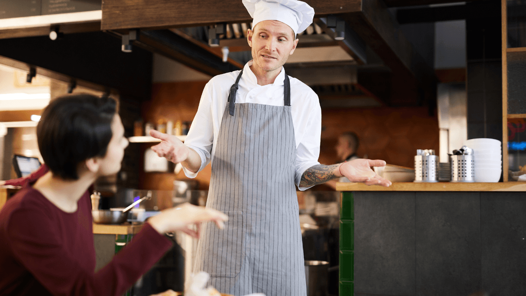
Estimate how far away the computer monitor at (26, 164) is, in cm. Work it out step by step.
Endpoints: (13, 164), (41, 164)
True size ≈ 24.6 cm
Size in pixels = 41 - 13 = 28 px
Focal length ≈ 460 px
Distance = focal length * true size / size in pixels = 460 * 24.6 / 28 = 404.1 cm
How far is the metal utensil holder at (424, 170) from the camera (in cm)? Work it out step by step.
Endpoints: (425, 155), (425, 182)
True size ≈ 15.2 cm
Size in pixels = 182 - 155 = 27 px
Distance = focal length * true size / size in pixels = 460 * 15.2 / 27 = 259.0 cm
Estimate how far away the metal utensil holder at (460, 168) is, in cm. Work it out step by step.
Endpoints: (462, 154), (462, 182)
True size ≈ 15.2 cm
Size in pixels = 182 - 154 = 28 px
Distance = focal length * true size / size in pixels = 460 * 15.2 / 28 = 249.7 cm
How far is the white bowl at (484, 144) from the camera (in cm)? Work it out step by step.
Endpoints: (463, 145), (501, 142)
True size ≈ 21.2 cm
Size in pixels = sqrt((501 - 463)^2 + (145 - 142)^2) = 38 px
Distance = focal length * true size / size in pixels = 460 * 21.2 / 38 = 256.6 cm
